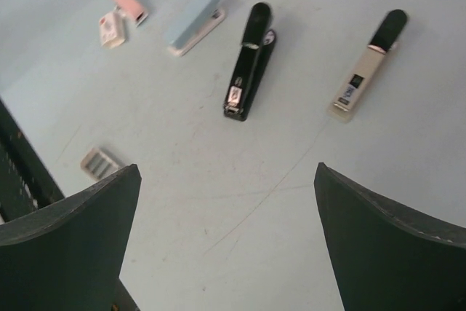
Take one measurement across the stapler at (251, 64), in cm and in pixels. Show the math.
True size ≈ 15.0 cm
Edge pixels: (236, 119), (268, 6)
Size in pixels = √((268 − 236)² + (119 − 6)²) = 117 px
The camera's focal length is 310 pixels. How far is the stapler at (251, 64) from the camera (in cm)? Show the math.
Distance = focal length × true size ÷ size in pixels = 310 × 15.0 ÷ 117 = 39.7 cm
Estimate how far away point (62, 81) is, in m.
0.491
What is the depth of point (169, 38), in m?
0.447
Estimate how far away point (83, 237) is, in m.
0.090
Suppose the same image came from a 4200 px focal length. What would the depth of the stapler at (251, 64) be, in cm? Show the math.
Distance = focal length × true size ÷ size in pixels = 4200 × 15.0 ÷ 117 = 538.5 cm
